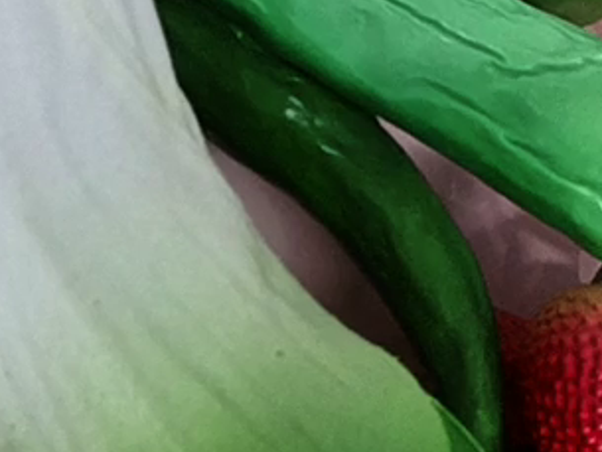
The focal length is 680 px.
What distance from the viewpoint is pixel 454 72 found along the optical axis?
0.10 metres

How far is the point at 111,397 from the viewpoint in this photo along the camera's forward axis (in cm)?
6.8

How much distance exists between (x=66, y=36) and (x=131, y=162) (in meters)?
0.02

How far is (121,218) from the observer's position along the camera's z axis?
7.0 cm

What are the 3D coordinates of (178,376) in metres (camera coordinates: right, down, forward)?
(-0.013, 0.016, 0.070)

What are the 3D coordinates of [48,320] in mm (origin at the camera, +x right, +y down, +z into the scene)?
(-26, 10, 67)

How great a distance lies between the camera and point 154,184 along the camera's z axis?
7.2 cm

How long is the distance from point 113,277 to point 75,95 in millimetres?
20

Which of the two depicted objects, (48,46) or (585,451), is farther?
(585,451)

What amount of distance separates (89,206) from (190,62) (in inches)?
1.84

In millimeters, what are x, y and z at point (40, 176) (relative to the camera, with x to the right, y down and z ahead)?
(-28, -5, 68)

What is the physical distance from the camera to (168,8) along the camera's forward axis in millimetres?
110

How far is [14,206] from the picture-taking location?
0.221 ft

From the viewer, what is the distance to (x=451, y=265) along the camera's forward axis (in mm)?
110

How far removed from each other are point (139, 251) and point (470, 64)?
0.06m

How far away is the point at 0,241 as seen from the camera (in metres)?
0.07

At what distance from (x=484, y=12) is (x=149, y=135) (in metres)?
0.06

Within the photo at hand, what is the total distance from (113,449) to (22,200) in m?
0.03

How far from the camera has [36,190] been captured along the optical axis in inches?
2.68

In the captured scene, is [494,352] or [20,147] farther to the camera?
[494,352]

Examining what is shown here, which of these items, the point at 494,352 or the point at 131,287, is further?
the point at 494,352
